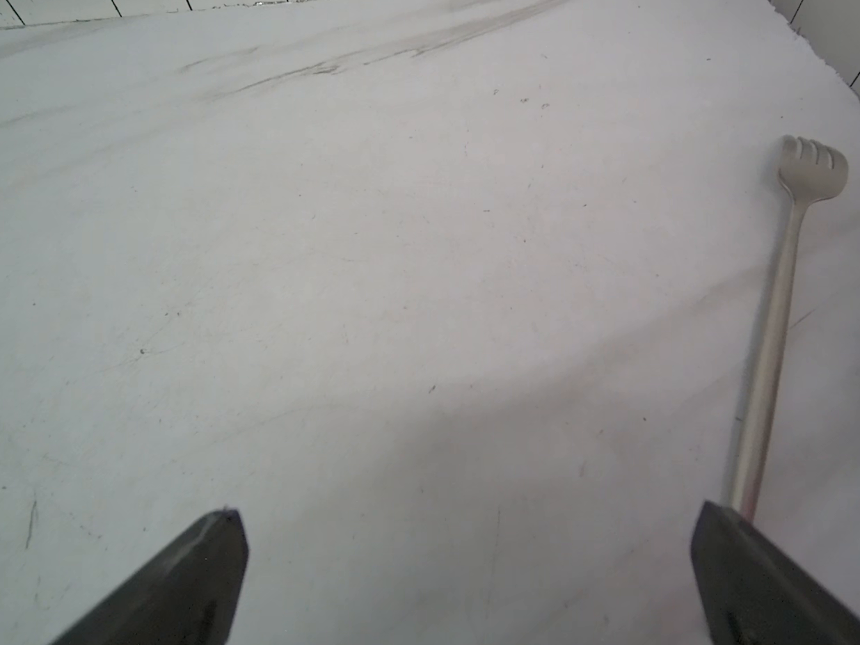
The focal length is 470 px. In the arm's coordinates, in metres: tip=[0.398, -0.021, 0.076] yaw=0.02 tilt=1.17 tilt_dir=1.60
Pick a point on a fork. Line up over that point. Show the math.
Fork: at (814, 168)
Going straight down, the gripper lands at: (475, 587)
Offset right in the image ≈ 0.167 m
Offset up in the image ≈ 0.164 m
Image right, in the arm's axes = (cos(yaw), sin(yaw)) = (cos(0.02), sin(0.02)) = (1.000, 0.020)
Image up, in the arm's axes = (-sin(yaw), cos(yaw)) = (-0.020, 1.000)
Move = offset right × image right + offset up × image up = 0.167 × (1.000, 0.020) + 0.164 × (-0.020, 1.000) = (0.164, 0.167) m
Target = tip + move = (0.398, -0.021) + (0.164, 0.167) = (0.562, 0.146) m
Distance to move = √(0.164² + 0.167²) = 0.234 m
Lined up before moving (within 0.02 m)? 0.234 ≥ 0.02, so no
